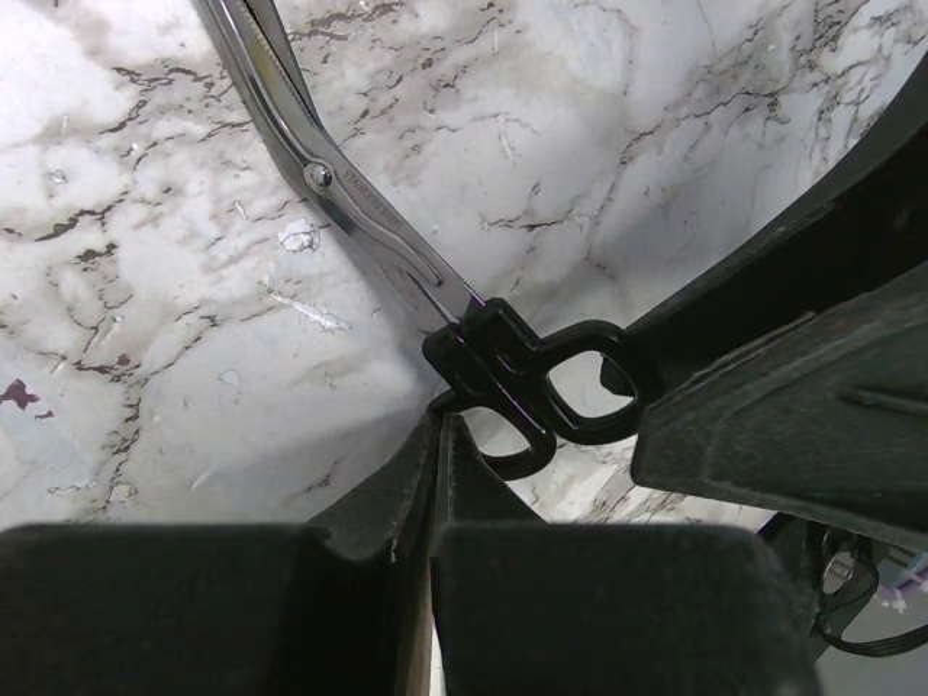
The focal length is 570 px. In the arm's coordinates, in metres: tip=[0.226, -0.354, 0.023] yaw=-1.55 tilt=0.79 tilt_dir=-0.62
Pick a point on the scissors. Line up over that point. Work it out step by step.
Scissors: at (495, 363)
Spot straight below the gripper: (428, 416)
Offset right in the image ≈ 0.004 m
Offset up in the image ≈ 0.021 m
Image right, in the arm's axes = (cos(yaw), sin(yaw)) = (cos(-1.55), sin(-1.55)) = (0.021, -1.000)
Image up, in the arm's axes = (-sin(yaw), cos(yaw)) = (1.000, 0.021)
Move = offset right × image right + offset up × image up = 0.004 × (0.021, -1.000) + 0.021 × (1.000, 0.021) = (0.021, -0.004) m
Target = tip + move = (0.226, -0.354) + (0.021, -0.004) = (0.247, -0.358) m
Length of the move = √(0.021² + (-0.004)²) = 0.021 m
Lined up before the move (within 0.02 m)? 0.021 ≥ 0.02, so no
